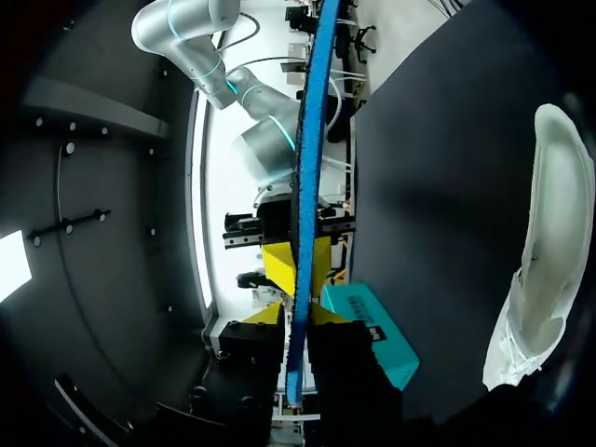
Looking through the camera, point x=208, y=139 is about 285.3 cm away.
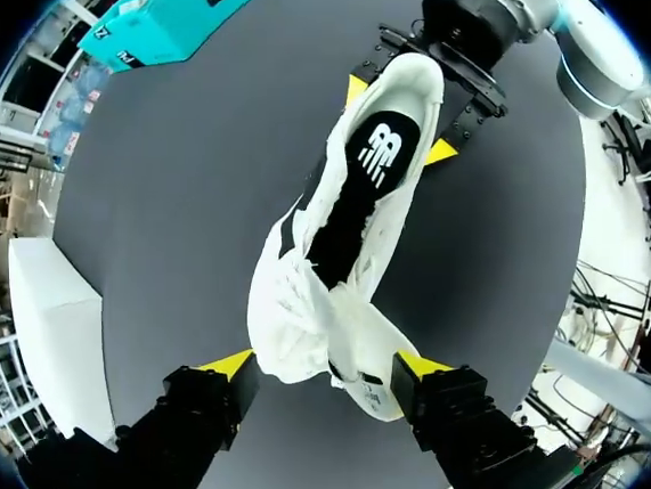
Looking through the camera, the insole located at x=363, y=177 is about 19.9 cm away.
